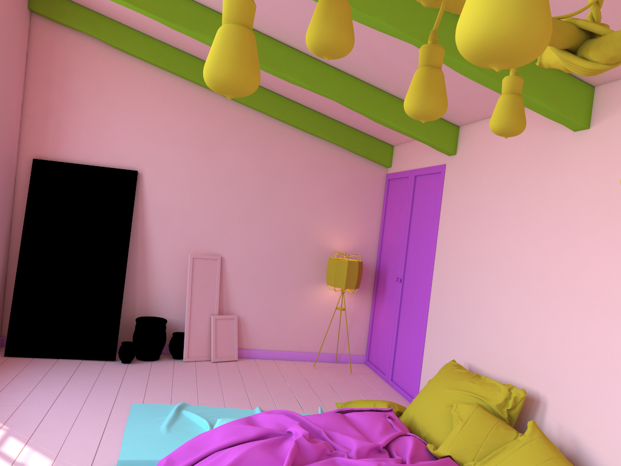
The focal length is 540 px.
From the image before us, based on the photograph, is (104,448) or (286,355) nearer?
(104,448)

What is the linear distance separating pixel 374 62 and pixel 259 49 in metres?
1.07

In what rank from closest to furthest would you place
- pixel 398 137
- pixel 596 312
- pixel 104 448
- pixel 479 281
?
pixel 596 312
pixel 104 448
pixel 479 281
pixel 398 137

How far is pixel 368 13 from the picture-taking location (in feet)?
10.5

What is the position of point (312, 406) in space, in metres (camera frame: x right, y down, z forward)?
(0.02, 1.67, 5.36)

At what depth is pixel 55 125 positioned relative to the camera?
6.24 metres

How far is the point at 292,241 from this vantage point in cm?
696

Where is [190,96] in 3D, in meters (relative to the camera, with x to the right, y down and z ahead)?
(-1.46, -1.74, 6.57)

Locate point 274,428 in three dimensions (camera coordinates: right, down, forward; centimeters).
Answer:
(-25, 129, 367)

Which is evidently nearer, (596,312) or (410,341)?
(596,312)

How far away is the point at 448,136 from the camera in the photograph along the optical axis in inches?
210

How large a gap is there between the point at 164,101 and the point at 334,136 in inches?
84.1

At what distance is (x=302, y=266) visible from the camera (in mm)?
7007

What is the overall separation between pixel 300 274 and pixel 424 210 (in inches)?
74.4

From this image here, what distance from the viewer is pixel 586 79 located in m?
3.53

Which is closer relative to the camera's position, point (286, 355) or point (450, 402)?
point (450, 402)

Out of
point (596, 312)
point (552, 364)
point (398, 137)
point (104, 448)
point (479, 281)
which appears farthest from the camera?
point (398, 137)

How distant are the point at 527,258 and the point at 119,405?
371 centimetres

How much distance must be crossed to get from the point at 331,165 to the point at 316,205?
56 centimetres

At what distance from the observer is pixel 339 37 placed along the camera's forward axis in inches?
42.0

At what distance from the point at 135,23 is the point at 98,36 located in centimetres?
51

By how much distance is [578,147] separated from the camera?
369cm

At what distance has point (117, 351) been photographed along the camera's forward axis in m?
6.52
